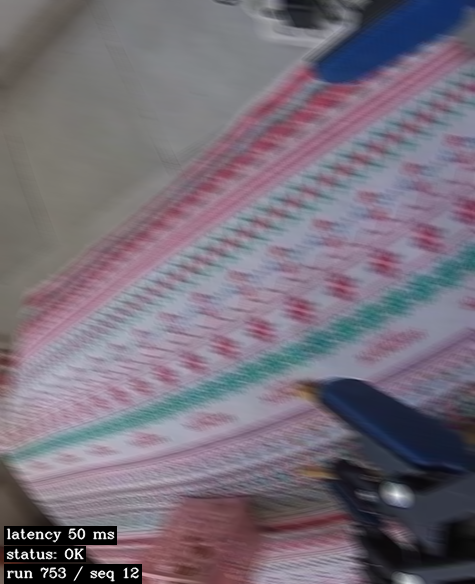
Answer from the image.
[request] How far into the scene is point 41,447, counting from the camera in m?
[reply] 0.385m
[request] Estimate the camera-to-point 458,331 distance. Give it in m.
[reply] 0.197m
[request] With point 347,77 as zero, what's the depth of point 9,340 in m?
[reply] 0.681m
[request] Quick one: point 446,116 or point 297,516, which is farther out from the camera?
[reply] point 297,516
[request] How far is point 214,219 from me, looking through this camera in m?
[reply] 0.224m
